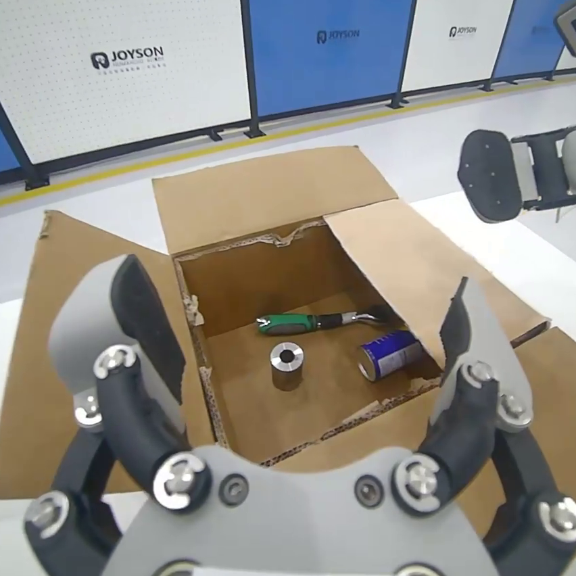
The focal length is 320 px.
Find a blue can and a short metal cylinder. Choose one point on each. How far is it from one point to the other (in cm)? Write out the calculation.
Blue can: at (397, 349), depth ≈ 39.1 cm
Short metal cylinder: at (285, 359), depth ≈ 37.7 cm
Offset across the image ≈ 13.4 cm
Depth offset = 39.1 - 37.7 = 1.4 cm
Distance = √(offset across the image² + depth offset²) = √(13.4² + 1.4²) = 13.5 cm
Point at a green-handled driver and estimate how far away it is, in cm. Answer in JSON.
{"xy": [276, 324], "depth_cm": 44.4}
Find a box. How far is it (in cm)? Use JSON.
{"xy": [307, 230], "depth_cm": 40.5}
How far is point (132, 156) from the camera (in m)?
2.217
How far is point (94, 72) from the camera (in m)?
1.807
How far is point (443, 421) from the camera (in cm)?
7.5
